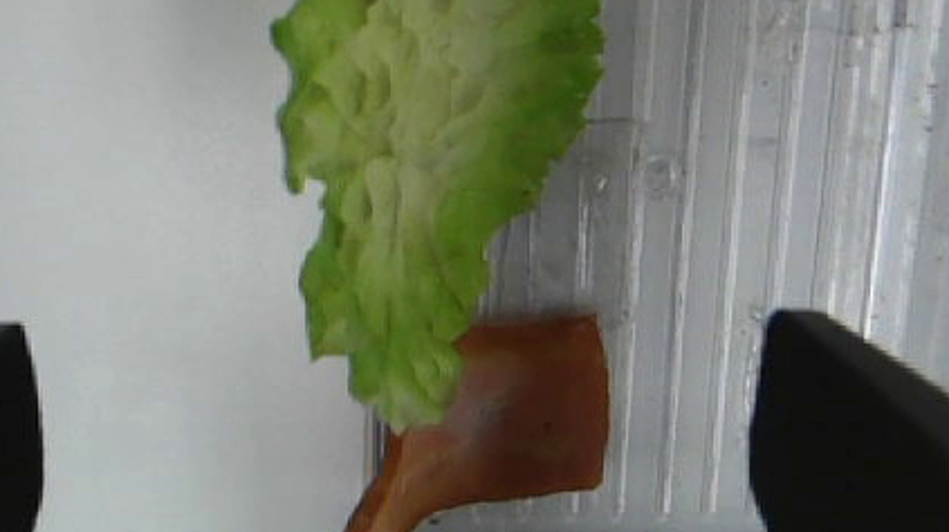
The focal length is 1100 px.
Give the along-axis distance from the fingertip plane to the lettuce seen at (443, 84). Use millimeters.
Something like 97 millimeters.
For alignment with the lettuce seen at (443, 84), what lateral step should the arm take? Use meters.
0.011 meters right, more or less.
